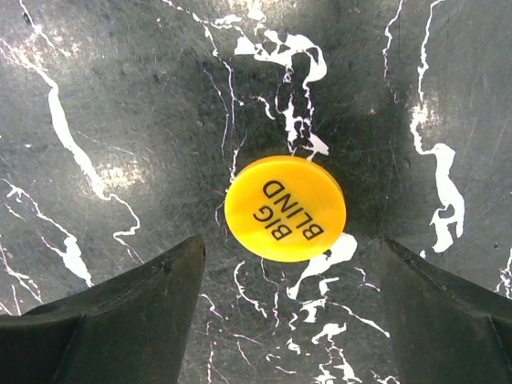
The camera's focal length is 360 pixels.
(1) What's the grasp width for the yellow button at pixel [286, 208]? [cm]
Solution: About 4.9 centimetres
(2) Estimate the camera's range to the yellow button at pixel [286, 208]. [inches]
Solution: About 5.6 inches
